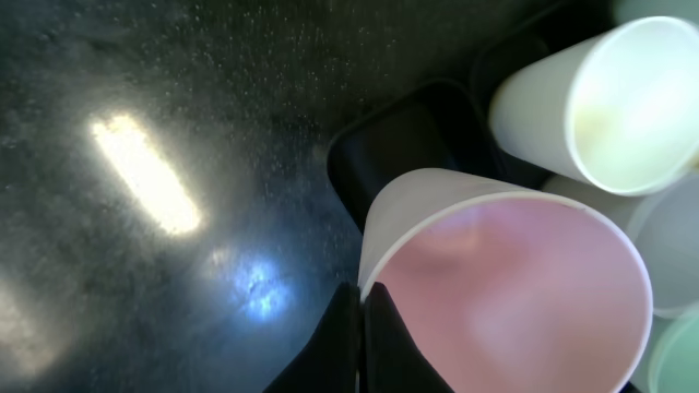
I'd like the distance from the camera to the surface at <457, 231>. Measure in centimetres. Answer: 14.5 centimetres
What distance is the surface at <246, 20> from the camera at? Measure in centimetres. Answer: 19.5 centimetres
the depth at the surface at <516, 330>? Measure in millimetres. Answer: 114 millimetres
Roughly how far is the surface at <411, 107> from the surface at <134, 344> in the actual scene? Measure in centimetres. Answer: 22.6 centimetres
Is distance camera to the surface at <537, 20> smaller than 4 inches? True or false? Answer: False
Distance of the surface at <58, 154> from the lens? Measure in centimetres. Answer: 19.1 centimetres
